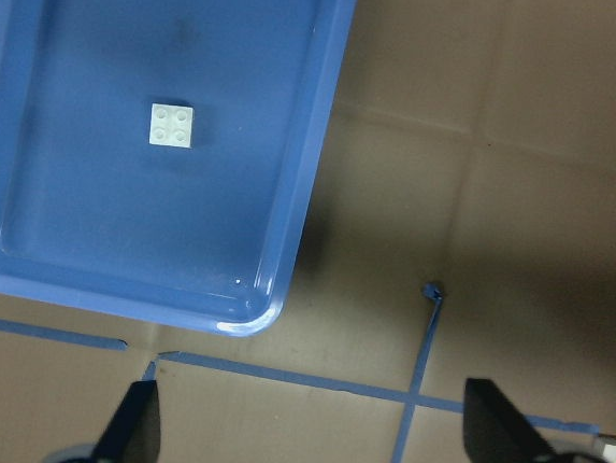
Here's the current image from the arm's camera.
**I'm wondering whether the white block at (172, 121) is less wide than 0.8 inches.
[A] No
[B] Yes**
A

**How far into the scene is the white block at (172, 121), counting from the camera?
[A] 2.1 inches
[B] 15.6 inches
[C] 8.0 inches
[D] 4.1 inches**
B

